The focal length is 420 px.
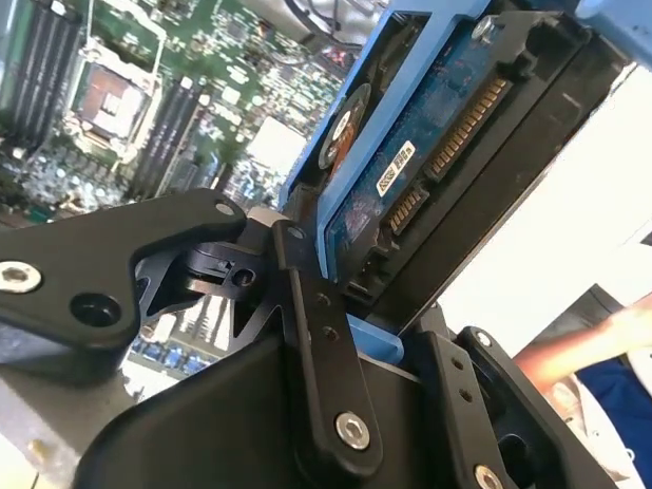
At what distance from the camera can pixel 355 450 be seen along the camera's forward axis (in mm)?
61

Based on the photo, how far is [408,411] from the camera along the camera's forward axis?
83 mm

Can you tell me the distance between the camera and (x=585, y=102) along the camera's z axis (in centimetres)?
8.0

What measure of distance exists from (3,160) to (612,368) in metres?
1.103

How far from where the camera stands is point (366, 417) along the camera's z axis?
2.65 inches

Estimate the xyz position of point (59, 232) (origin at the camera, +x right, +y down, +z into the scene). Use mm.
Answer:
(-47, -2, 73)

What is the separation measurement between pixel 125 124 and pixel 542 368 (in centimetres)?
81.6

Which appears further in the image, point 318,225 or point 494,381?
point 318,225

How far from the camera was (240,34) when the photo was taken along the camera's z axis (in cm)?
38.3

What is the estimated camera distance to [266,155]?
1.431 feet

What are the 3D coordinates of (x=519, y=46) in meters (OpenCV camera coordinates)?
(0.038, -0.039, 0.082)

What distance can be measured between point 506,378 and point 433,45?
0.284 ft

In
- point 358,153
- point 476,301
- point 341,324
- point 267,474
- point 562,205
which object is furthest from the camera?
point 476,301

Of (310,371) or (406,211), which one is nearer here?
(310,371)

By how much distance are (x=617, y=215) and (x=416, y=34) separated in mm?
506

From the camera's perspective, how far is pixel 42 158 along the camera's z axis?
1.417ft

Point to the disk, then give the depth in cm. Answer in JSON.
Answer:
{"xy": [434, 149], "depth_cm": 9.5}

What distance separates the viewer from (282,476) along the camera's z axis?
60 mm
